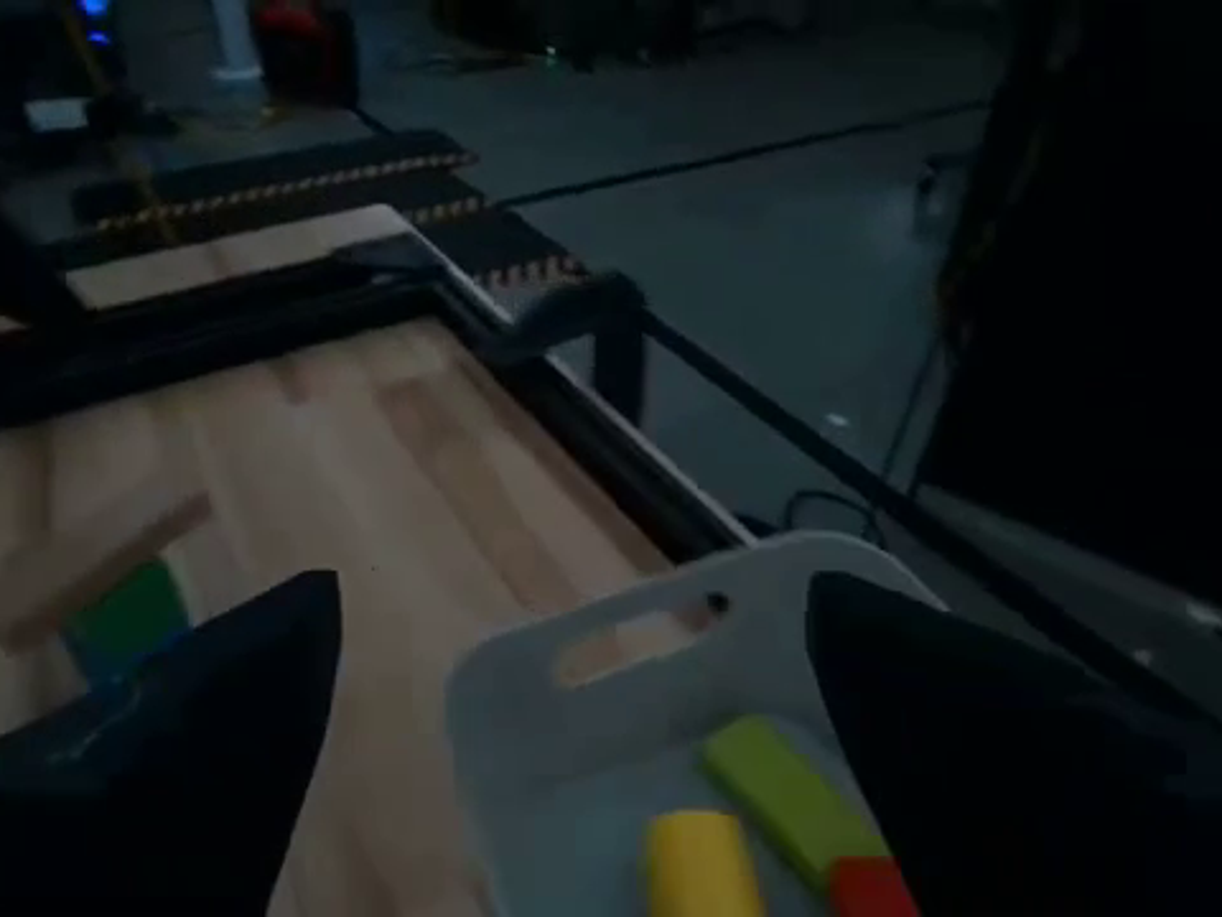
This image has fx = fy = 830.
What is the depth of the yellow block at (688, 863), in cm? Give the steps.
Physical span ≈ 2.9 cm
Endpoints: (645, 863), (752, 863)
Span in pixels = 752 − 645 = 107 px
Distance from the camera = focal length × physical span / span in pixels = 830 × 2.9 / 107 = 22.5 cm
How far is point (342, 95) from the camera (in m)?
3.55
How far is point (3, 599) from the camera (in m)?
0.24
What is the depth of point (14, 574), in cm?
24.8
